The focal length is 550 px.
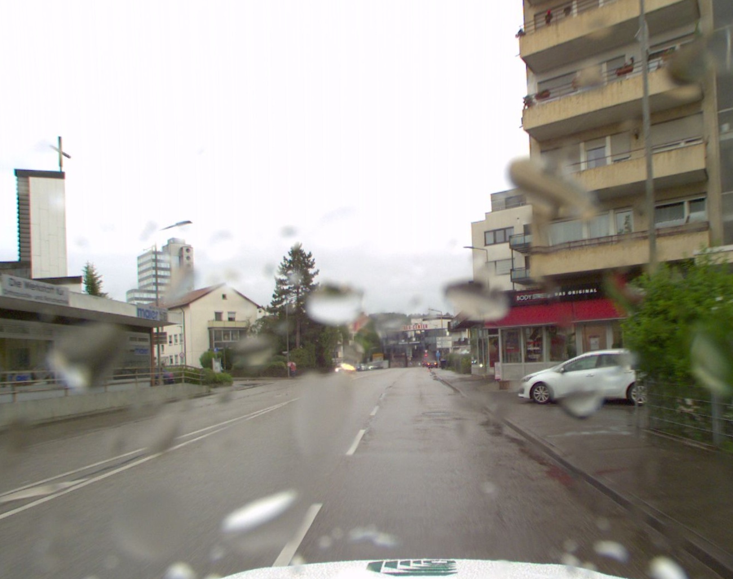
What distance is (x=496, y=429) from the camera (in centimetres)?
1090

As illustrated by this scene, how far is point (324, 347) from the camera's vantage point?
73.1 metres

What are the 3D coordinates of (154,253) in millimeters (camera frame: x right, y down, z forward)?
(-10752, -1698, 29279)

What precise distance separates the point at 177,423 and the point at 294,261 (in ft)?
188

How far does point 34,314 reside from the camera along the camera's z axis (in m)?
19.9

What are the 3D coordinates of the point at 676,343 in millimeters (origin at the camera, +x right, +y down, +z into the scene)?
(4832, 827, 8160)

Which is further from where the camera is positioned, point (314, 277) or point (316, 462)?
point (314, 277)

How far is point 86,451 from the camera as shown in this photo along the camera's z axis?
985 cm

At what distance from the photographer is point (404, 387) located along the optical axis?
27.6m

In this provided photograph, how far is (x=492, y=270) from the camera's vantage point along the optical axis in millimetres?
50820

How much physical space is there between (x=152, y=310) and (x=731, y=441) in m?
23.4

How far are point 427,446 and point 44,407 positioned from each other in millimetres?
13841

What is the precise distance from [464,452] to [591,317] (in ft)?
41.4

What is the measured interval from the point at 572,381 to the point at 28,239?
46.0m

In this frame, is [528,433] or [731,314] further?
[528,433]

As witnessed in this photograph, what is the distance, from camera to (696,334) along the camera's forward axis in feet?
26.0

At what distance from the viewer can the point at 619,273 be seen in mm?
19261

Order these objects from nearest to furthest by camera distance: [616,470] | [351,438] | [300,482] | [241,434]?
1. [616,470]
2. [300,482]
3. [351,438]
4. [241,434]

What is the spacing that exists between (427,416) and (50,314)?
47.9 ft

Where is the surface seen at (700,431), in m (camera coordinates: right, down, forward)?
(4.95, 2.07, 7.60)

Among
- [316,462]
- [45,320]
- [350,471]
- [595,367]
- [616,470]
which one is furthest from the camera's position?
[45,320]

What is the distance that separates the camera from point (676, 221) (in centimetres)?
2161
